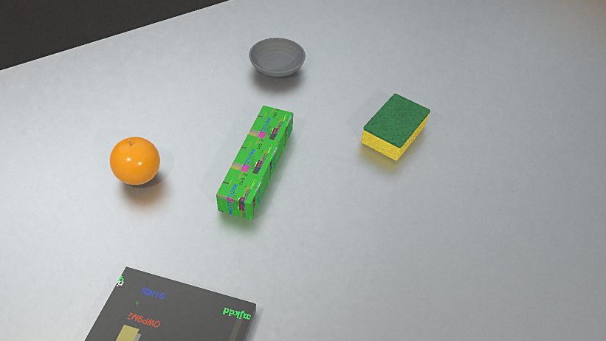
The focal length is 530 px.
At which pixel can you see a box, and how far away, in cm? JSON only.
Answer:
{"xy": [255, 163], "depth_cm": 72.5}

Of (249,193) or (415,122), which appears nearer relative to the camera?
(249,193)

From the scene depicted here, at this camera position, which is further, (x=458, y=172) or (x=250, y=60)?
(x=250, y=60)

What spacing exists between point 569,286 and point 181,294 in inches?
18.81

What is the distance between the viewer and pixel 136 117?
821 millimetres

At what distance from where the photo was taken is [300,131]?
81.9 cm

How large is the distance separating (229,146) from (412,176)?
0.274m

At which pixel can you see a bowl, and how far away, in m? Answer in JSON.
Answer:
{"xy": [277, 57], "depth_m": 0.929}

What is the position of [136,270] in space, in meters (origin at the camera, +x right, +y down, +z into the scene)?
(-0.200, 0.120, 0.631)

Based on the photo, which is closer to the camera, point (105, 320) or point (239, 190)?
point (105, 320)

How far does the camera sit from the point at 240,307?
0.608m

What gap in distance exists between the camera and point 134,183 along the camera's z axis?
0.712 m

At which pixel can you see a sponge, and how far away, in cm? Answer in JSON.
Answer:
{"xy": [395, 126], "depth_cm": 78.9}

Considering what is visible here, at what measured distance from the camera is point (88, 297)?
625 mm

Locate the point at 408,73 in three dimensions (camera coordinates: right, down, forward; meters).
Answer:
(0.184, -0.169, 0.924)

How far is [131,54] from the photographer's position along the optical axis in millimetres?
921

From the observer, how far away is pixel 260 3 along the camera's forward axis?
3.419ft

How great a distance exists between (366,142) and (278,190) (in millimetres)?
159

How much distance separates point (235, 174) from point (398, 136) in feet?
0.805

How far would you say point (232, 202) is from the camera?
690 millimetres
